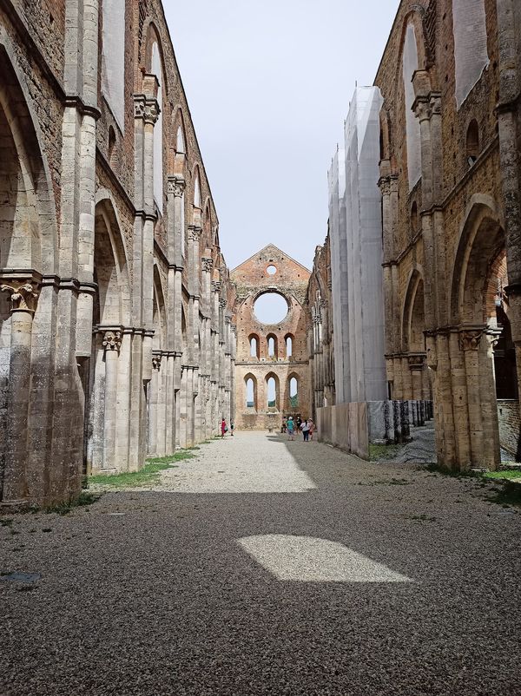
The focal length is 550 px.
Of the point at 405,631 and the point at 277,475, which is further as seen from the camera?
the point at 277,475

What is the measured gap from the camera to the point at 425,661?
8.72ft

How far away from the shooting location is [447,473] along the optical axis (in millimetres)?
10914

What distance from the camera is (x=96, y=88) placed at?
8094mm

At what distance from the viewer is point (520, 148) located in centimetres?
748

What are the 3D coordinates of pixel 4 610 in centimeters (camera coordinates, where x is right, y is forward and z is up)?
(-156, 335, -160)

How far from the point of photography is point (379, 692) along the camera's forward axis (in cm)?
237

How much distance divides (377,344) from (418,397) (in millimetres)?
2459

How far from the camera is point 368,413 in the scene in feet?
43.5

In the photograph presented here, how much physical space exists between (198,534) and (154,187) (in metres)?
11.7

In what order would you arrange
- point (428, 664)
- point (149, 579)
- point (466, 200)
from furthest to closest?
point (466, 200)
point (149, 579)
point (428, 664)

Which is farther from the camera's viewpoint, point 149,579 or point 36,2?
point 36,2

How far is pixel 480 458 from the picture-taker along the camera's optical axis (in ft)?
35.4

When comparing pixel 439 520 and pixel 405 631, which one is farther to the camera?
pixel 439 520

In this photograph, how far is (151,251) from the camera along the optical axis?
12.2 m

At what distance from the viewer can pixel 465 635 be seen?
297cm

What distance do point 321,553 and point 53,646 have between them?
2.52 meters

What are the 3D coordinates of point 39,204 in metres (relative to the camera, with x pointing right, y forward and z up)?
(-2.80, 6.98, 1.82)

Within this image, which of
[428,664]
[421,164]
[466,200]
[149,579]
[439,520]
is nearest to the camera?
[428,664]

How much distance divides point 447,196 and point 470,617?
32.3ft

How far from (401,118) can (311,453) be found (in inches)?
409

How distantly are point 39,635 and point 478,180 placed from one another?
379 inches

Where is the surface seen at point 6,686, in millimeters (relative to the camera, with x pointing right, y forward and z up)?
(-1120, 2430, -1492)
